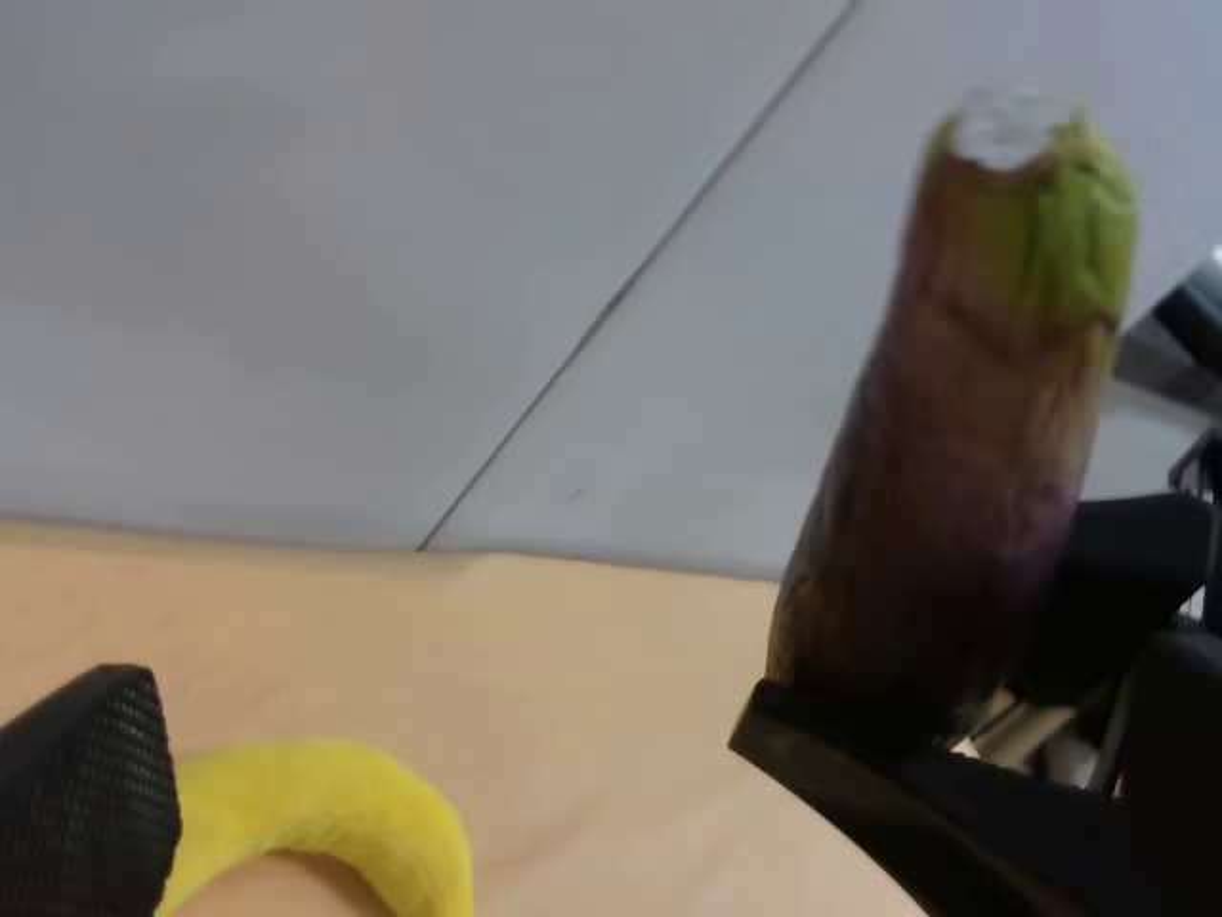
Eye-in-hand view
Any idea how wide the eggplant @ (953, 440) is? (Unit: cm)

That'd be about 3.3 centimeters.

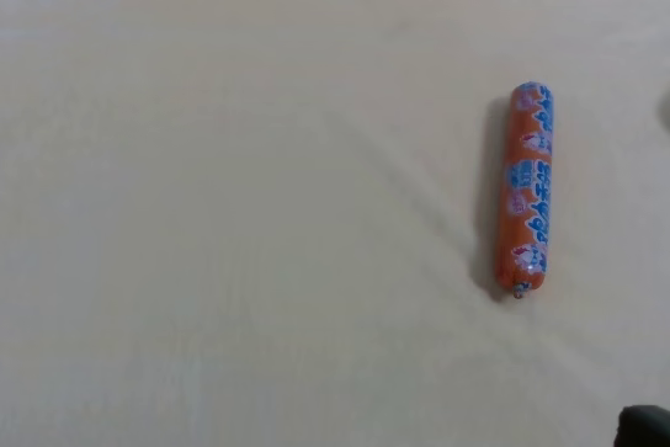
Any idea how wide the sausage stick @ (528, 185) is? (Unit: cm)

That'd be about 2.7 centimeters.

